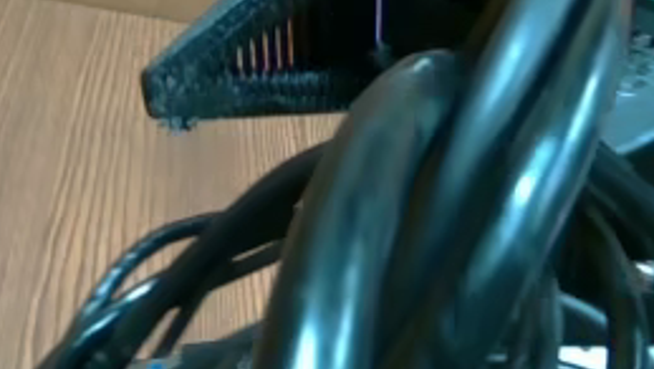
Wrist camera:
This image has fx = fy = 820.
What's the depth to the spot at (402, 264) in centimeters? A rough figure will do.
Answer:
7 centimeters
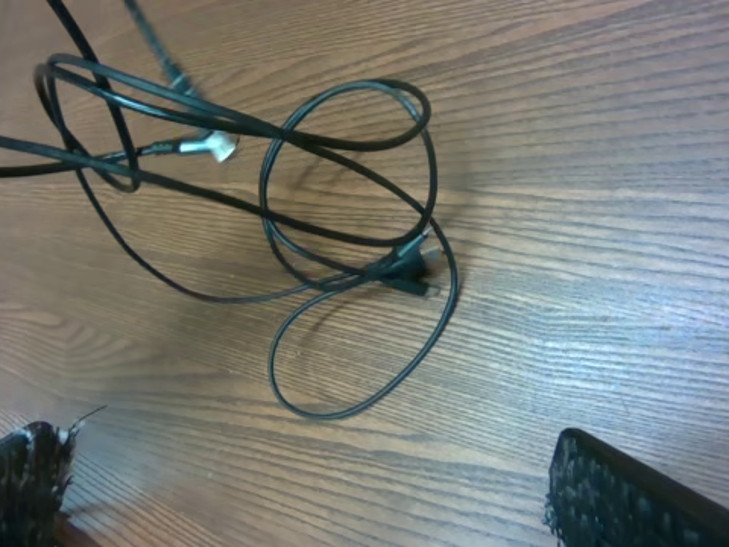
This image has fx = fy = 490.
What's the depth to the spot at (418, 391) in centimeters? A rough figure will do.
Answer:
32 centimeters
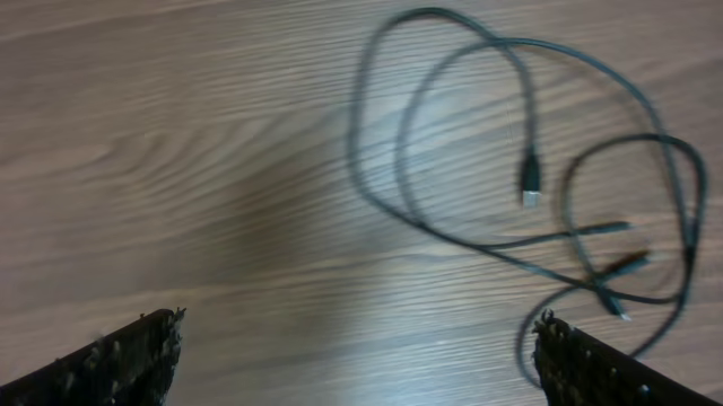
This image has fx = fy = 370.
What's the depth to the spot at (314, 250) in centimeters? A rough figure will do.
Answer:
30 centimeters
